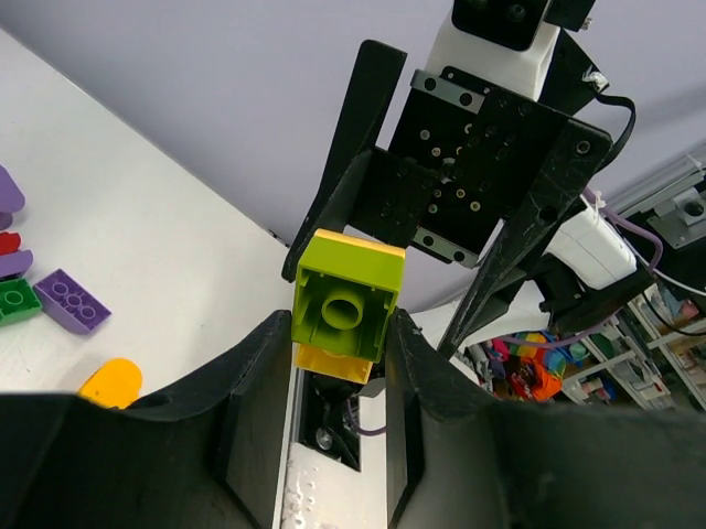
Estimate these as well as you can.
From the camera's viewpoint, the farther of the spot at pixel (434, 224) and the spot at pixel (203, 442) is the spot at pixel (434, 224).
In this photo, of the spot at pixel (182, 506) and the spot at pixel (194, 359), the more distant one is the spot at pixel (194, 359).
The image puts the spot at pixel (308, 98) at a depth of 65.4 centimetres.
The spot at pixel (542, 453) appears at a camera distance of 3.1 centimetres.
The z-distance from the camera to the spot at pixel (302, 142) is 70.2 centimetres.
